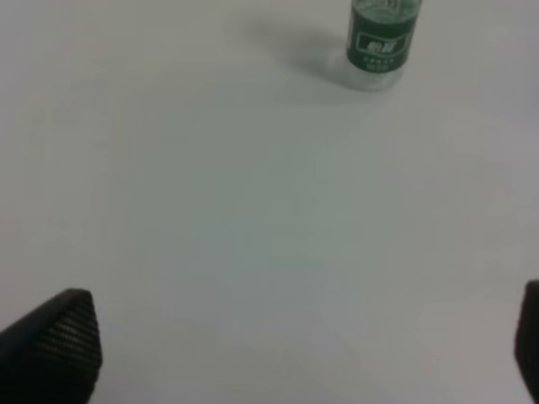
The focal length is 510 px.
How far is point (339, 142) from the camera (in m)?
0.432
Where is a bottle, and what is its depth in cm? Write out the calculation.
Pixel: (382, 24)
Edge pixels: (348, 39), (409, 47)
Size in the image = √((409 − 348)² + (47 − 39)²) = 62 px
True size ≈ 5.2 cm
Depth = focal length × true size / size in the image = 510 × 5.2 / 62 = 42.8 cm
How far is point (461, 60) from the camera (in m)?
0.500
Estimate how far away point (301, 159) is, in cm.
42.1
